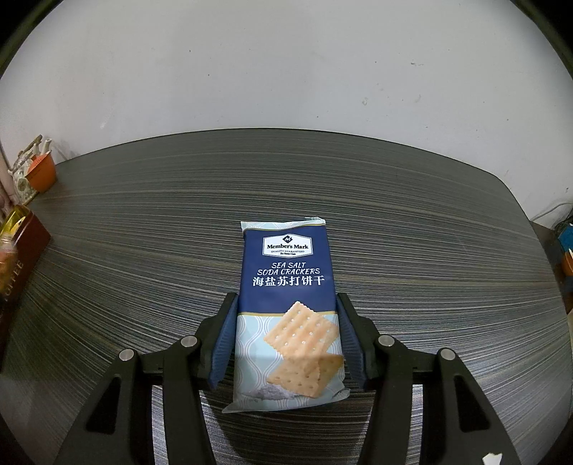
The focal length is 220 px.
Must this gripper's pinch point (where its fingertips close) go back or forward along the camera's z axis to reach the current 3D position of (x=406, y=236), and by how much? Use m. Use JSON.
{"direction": "forward", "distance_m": 0.033}

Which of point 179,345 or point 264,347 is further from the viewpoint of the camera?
point 264,347

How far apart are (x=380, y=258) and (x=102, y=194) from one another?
12.63 inches

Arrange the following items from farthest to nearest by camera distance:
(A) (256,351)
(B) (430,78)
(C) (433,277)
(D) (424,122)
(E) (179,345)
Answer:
1. (D) (424,122)
2. (B) (430,78)
3. (C) (433,277)
4. (A) (256,351)
5. (E) (179,345)

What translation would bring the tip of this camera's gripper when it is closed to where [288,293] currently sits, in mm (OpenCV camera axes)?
(1, -10, -15)

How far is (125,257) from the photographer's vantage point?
149mm

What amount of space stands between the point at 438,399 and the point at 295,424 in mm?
69

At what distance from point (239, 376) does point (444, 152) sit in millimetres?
399

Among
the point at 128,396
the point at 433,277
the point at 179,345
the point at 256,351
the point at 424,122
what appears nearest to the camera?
the point at 128,396

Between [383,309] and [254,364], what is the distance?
84 millimetres

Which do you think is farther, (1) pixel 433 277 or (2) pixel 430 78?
(2) pixel 430 78

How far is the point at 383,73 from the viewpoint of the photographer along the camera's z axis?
206mm

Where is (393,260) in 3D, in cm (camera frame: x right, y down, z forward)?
(7.9, 1.3, 14.7)

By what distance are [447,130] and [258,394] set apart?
393 millimetres

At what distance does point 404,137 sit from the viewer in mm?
275

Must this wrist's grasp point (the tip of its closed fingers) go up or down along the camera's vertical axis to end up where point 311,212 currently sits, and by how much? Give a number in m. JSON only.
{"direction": "up", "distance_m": 0.061}

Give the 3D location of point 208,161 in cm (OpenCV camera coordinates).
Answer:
(-8.9, -9.5, 23.4)

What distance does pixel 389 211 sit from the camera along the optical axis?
0.180m

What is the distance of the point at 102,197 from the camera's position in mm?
205

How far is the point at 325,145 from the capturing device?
10.05 inches

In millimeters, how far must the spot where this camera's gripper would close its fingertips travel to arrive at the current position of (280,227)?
48

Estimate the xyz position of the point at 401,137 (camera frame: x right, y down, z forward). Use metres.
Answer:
(0.177, -0.159, 0.276)

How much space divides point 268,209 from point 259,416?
14.9 cm

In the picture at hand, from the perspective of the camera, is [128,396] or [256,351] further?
[256,351]

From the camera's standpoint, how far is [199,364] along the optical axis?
6.9cm

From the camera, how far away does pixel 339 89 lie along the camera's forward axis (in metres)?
0.238

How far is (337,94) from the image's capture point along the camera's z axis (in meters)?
0.245
